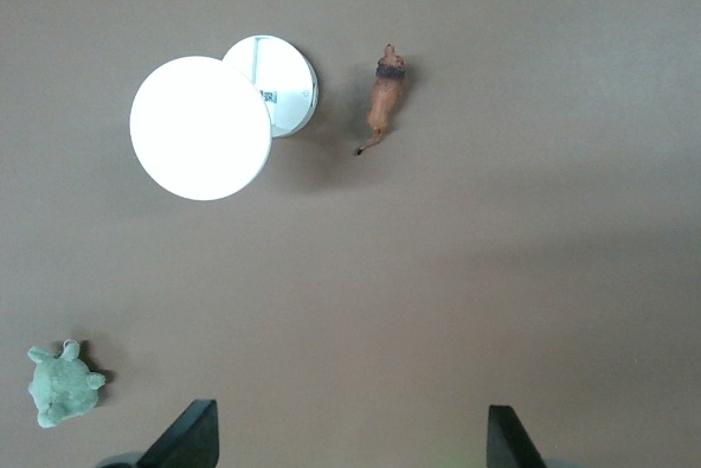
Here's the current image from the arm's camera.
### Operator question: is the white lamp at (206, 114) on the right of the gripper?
No

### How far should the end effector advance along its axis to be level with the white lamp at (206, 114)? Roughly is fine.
Roughly 0.23 m

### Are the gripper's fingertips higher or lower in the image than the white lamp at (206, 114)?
Lower

